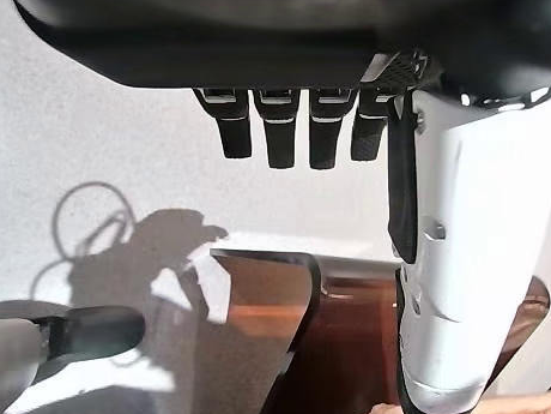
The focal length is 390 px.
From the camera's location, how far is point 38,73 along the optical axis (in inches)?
23.35

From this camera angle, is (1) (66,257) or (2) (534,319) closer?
(2) (534,319)

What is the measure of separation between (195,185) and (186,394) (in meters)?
0.304

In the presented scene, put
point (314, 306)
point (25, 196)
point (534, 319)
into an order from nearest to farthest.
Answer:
1. point (314, 306)
2. point (534, 319)
3. point (25, 196)

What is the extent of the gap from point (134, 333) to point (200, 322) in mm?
89

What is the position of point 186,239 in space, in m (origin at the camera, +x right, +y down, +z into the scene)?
(-0.136, 0.050, 0.613)

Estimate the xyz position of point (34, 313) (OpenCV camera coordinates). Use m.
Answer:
(-0.303, 0.134, 0.522)

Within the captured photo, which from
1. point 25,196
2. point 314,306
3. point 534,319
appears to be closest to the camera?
point 314,306

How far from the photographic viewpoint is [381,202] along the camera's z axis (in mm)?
764

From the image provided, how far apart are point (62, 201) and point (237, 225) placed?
0.817ft

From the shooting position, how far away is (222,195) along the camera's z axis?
65.1 cm

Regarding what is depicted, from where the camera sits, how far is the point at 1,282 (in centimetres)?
51.7

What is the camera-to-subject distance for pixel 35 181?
0.557m

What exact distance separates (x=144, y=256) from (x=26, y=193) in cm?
17.2

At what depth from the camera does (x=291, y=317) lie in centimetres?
64.4

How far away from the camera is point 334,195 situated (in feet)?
2.395

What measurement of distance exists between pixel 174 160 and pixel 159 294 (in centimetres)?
20.8

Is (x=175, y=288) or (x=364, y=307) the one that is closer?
(x=364, y=307)

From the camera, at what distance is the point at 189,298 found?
59.4 centimetres

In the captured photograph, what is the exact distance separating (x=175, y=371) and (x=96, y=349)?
110 mm

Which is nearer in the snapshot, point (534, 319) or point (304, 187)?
point (534, 319)

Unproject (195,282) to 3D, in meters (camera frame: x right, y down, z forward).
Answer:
(-0.119, 0.114, 0.603)

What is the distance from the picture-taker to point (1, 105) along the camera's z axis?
56.5 cm
